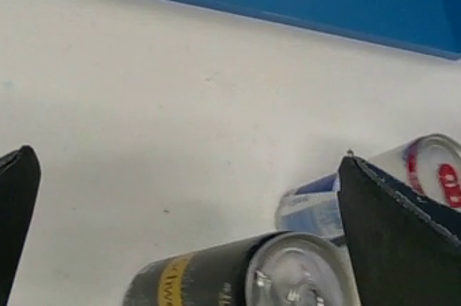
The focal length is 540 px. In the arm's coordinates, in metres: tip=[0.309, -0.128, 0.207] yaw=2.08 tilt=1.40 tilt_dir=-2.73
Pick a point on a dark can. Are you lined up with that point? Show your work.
Dark can: at (266, 303)
Going straight down, the gripper lands at: (29, 274)
Gap right in the picture: about 0.062 m
Gap up in the picture: about -0.027 m
Picture right, in the arm's axes = (cos(yaw), sin(yaw)) = (cos(2.08), sin(2.08)) = (-0.487, 0.873)
Picture up, in the arm's axes = (-sin(yaw), cos(yaw)) = (-0.873, -0.487)
Move = gap right * picture right + gap up * picture up = 0.062 * (-0.487, 0.873) + (-0.027) * (-0.873, -0.487) = (-0.007, 0.067) m
Target = tip + move = (0.309, -0.128) + (-0.007, 0.067) = (0.302, -0.061) m
Distance to move = sqrt((-0.007)^2 + 0.067^2) = 0.067 m
Lined up (within 0.02 m)? 0.067 >= 0.02, so no
